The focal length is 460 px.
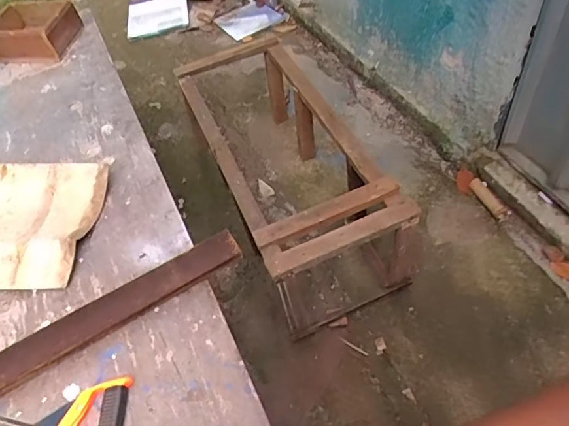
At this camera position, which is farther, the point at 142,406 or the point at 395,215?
the point at 395,215

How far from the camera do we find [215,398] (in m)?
0.74

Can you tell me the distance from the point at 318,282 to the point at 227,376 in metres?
0.93

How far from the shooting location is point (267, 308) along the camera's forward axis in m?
1.67

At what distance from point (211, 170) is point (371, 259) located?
30.21 inches

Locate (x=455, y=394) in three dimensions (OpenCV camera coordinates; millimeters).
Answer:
(507, 540, 1363)

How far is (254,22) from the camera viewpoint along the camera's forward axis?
2688mm

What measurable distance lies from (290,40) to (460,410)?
2048 millimetres

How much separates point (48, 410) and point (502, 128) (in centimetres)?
171.0

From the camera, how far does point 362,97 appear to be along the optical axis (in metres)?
2.22

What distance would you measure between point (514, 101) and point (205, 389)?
1500mm

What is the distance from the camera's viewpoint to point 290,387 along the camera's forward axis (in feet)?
4.62

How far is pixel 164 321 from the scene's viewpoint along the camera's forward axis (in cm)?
84.4

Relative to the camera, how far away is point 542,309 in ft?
4.97

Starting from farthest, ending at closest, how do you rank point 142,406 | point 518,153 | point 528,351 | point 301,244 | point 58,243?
point 518,153 → point 528,351 → point 301,244 → point 58,243 → point 142,406

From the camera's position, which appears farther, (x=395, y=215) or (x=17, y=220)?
(x=395, y=215)

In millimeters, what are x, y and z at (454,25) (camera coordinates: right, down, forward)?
(624, -689, 1684)

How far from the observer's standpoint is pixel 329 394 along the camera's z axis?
140.6 cm

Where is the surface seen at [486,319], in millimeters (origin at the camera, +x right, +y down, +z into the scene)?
(672, 356, 1530)

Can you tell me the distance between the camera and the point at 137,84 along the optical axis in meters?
2.48

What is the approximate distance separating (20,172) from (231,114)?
4.024 ft

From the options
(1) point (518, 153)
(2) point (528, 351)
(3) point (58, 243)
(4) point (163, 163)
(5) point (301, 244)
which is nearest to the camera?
(3) point (58, 243)

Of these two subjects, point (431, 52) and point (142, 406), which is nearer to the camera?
point (142, 406)
